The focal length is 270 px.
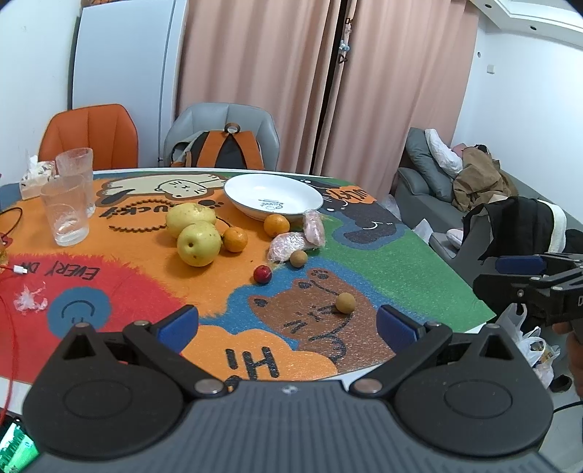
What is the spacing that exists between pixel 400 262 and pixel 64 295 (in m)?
0.557

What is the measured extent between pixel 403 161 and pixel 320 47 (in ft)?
4.216

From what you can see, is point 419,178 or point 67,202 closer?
point 67,202

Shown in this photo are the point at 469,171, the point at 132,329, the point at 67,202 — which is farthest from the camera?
the point at 469,171

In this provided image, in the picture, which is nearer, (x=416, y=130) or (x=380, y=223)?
(x=380, y=223)

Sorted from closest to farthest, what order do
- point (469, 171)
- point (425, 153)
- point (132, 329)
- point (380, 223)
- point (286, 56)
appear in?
point (132, 329) → point (380, 223) → point (286, 56) → point (469, 171) → point (425, 153)

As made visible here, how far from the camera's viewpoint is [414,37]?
154.7 centimetres

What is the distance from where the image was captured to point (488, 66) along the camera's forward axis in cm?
180.6

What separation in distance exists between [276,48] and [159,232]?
160.6 centimetres

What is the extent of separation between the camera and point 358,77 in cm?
164.8

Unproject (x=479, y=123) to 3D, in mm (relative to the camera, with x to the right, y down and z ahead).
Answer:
(1985, -1237, 2103)

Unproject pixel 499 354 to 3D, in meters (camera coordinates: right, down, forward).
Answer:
(0.075, 0.040, 0.068)

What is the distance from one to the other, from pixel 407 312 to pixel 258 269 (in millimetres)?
229

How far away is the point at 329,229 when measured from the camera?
1.783 feet

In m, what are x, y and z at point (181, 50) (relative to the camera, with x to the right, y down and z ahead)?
(-0.658, -1.180, 1.257)

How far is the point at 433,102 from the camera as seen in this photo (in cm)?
198.0

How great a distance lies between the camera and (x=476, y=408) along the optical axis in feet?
0.141

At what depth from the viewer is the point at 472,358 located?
63 mm

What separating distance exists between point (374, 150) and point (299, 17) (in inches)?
47.48

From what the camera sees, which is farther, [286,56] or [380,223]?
[286,56]

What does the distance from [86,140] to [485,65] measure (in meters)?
3.444

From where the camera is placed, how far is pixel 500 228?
0.819m

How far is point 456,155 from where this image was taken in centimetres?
197.1
